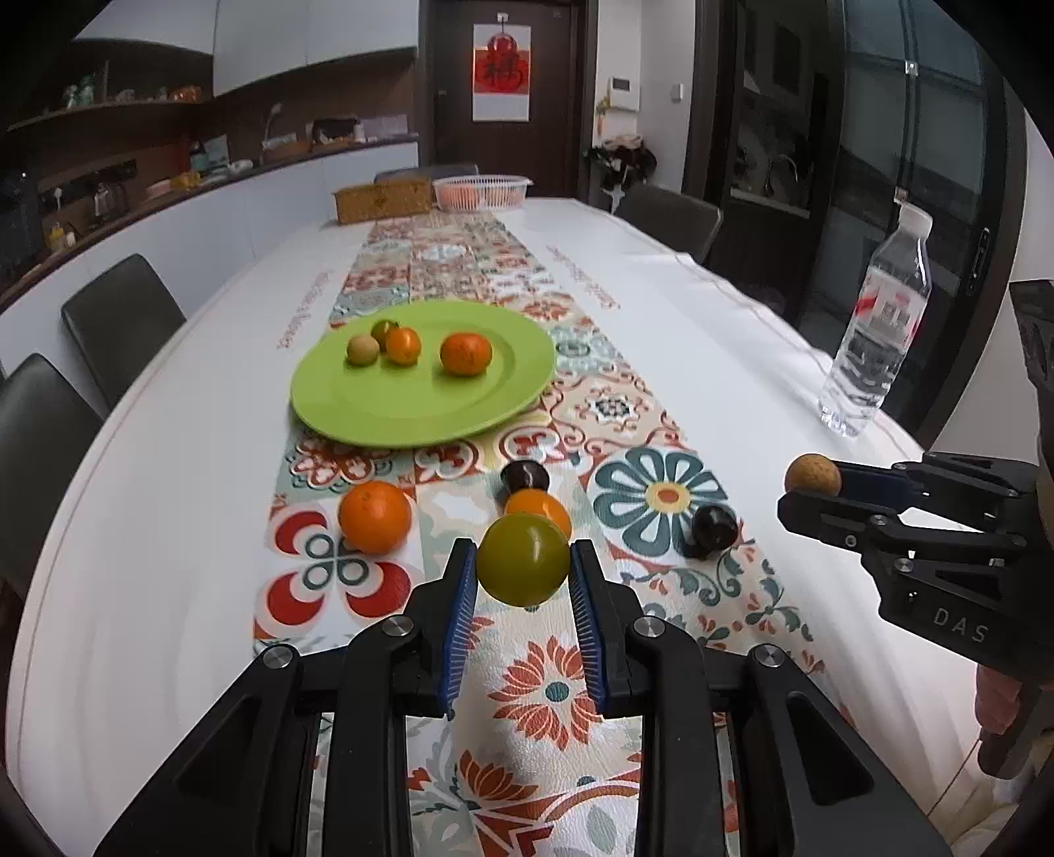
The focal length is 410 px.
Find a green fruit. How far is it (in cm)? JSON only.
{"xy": [525, 554], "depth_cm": 10.7}
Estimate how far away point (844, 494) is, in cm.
13.7
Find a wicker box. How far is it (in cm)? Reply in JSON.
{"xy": [360, 204], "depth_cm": 82.9}
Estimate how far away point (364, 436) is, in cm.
24.1
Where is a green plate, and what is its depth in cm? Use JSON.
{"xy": [389, 406], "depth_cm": 28.6}
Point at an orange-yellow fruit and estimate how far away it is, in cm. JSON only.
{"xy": [375, 516], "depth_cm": 18.6}
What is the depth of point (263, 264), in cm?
64.8
